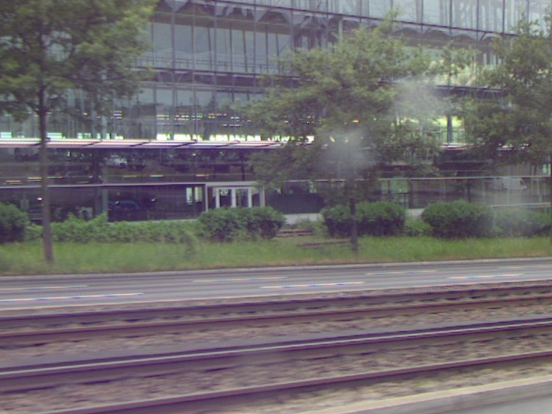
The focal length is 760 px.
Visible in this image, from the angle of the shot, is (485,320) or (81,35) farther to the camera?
(81,35)

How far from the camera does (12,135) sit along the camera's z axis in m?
33.1

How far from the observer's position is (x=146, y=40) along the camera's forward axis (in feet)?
74.7

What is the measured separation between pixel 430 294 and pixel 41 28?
12640mm

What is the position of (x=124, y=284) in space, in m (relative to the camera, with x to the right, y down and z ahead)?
(-3.33, 1.62, 16.37)

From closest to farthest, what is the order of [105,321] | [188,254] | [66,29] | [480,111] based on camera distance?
[105,321], [66,29], [188,254], [480,111]

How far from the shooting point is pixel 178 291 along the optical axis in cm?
1413

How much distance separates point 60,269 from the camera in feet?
69.6

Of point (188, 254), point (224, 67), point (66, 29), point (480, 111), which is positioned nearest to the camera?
point (66, 29)

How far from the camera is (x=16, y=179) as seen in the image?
35.0 m

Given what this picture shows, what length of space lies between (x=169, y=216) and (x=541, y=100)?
17493 millimetres

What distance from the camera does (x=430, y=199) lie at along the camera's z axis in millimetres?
41000

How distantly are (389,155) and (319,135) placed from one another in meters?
4.35

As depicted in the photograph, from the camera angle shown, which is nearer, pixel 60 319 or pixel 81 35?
pixel 60 319

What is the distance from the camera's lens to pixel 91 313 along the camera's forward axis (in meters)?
10.6

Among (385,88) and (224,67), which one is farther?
(224,67)

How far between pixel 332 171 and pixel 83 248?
9.59 meters

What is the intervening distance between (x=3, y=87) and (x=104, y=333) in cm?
1241

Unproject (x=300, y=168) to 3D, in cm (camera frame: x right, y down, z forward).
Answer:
(81, -137, 2802)

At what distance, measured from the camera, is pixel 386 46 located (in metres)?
28.3

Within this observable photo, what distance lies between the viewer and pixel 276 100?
27142 millimetres

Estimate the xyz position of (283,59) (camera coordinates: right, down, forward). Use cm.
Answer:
(25, -542, 2927)

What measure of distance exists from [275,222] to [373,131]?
9.39m
